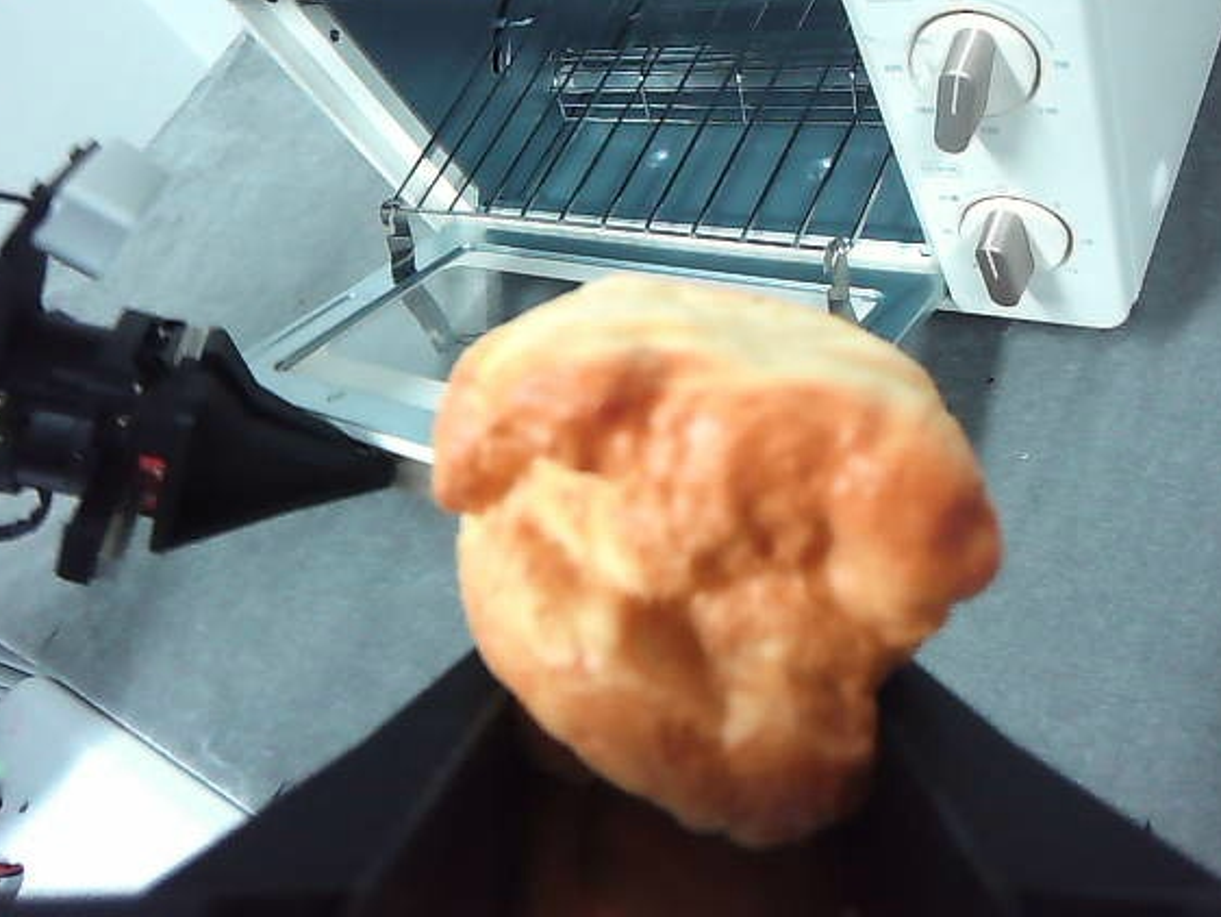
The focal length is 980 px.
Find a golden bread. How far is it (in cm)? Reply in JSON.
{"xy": [705, 546], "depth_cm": 7.7}
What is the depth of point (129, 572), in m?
0.553
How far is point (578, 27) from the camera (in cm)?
54.4
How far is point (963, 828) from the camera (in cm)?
7.3
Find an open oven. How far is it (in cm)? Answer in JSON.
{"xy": [1093, 5], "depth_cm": 25.1}
